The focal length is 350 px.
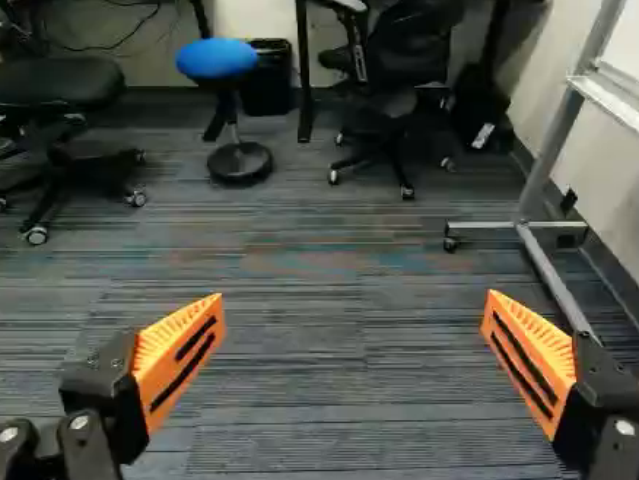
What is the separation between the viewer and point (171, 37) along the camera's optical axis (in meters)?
2.214

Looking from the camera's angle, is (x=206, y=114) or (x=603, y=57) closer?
(x=603, y=57)

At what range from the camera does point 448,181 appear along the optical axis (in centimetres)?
169.0

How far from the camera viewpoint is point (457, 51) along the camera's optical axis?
2.080 metres

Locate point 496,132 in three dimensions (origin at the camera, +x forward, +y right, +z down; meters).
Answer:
(1.842, 0.989, -0.605)

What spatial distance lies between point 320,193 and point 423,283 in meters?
0.681

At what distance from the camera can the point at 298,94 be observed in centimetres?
242.4

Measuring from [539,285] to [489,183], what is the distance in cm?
64.4

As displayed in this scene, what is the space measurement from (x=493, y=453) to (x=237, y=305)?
0.862 m

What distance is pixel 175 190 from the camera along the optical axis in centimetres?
172.2

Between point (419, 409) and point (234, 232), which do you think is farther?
point (234, 232)

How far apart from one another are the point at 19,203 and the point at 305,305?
4.784 ft

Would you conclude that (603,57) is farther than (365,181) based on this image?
No

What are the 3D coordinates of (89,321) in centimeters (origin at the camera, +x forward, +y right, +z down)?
(120.5, -75.0, 26.4)

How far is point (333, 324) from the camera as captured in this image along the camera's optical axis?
1.150 metres

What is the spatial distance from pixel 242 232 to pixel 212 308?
133.9 cm

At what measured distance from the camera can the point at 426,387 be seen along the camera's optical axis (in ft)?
3.244

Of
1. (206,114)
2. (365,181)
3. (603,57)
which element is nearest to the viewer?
(603,57)

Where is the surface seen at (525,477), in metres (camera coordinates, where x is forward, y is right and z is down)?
(0.817, 0.495, 0.570)

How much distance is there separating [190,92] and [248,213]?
1.467 m

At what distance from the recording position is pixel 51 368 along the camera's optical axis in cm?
108.9

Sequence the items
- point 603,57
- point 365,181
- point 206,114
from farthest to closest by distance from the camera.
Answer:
point 206,114 → point 365,181 → point 603,57

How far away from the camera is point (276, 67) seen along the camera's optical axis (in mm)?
2081
